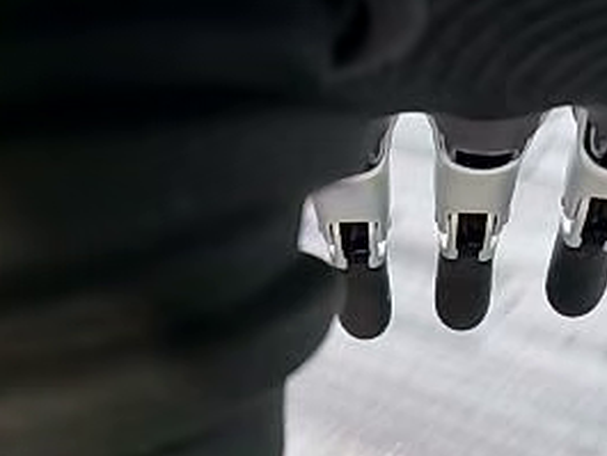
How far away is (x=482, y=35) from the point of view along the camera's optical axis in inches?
3.01

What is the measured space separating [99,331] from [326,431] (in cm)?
64.2

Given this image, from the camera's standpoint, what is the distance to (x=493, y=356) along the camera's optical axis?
24.69 inches

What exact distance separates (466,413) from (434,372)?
54mm

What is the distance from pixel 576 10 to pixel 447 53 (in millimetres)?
14

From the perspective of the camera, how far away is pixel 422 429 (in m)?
0.622

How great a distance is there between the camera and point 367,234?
0.502ft

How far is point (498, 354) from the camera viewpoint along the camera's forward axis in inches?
24.69

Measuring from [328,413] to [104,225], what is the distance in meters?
0.650

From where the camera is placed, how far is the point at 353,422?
2.150 feet

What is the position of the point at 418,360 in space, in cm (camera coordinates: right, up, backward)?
(11.0, -12.7, -65.9)

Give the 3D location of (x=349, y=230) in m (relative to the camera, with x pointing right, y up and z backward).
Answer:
(0.010, -0.001, -0.151)

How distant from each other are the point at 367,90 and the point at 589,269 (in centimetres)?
11.1

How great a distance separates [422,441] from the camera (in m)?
0.615

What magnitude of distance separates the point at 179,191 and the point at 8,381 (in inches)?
0.69

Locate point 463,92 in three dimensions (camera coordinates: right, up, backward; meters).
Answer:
(0.019, 0.016, -0.085)

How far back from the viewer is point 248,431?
6.2 centimetres

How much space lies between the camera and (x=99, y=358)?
5.2 cm
